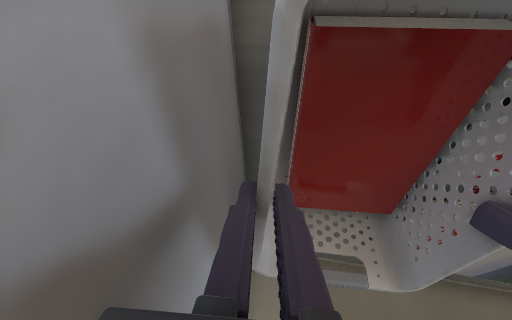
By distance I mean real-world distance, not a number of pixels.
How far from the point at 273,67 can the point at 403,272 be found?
0.800 feet

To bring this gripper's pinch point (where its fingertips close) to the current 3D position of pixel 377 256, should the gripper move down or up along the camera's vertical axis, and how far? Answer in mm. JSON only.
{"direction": "down", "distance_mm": 76}

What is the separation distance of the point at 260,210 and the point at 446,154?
158mm

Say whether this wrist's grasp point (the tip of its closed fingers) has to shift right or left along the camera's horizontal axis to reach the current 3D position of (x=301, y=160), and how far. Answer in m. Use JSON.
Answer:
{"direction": "right", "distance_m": 0.033}

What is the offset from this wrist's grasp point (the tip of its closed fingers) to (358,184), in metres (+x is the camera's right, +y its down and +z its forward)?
(0.090, -0.001, 0.050)

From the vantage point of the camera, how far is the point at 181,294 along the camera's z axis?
175 mm

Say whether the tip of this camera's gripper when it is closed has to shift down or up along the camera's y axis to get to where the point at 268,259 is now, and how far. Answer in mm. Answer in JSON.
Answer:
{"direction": "down", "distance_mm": 76}

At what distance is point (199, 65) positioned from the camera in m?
0.162

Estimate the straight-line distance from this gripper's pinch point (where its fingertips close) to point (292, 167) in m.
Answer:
0.054

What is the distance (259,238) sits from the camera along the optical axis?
0.170 m

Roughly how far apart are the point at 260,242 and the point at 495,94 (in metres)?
0.186

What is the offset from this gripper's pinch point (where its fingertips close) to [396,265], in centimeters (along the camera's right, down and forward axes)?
(13.4, 8.2, 6.3)

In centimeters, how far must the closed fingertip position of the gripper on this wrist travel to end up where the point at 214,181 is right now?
7.3

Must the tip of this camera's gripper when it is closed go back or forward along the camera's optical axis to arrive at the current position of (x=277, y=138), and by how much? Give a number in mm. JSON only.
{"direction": "back", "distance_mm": 66}

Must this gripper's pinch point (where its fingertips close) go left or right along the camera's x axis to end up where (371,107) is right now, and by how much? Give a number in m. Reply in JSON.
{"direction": "right", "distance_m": 0.073}

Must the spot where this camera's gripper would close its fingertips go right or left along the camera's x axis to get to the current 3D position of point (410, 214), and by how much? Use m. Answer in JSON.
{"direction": "right", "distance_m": 0.142}

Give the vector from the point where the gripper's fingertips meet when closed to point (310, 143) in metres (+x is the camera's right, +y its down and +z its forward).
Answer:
(0.037, -0.037, 0.020)

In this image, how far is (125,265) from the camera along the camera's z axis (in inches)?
4.25

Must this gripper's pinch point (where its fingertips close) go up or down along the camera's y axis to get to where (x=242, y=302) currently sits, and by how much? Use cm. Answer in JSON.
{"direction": "down", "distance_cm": 2.0}

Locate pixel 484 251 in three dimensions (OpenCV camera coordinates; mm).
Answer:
(151, 61, 152)
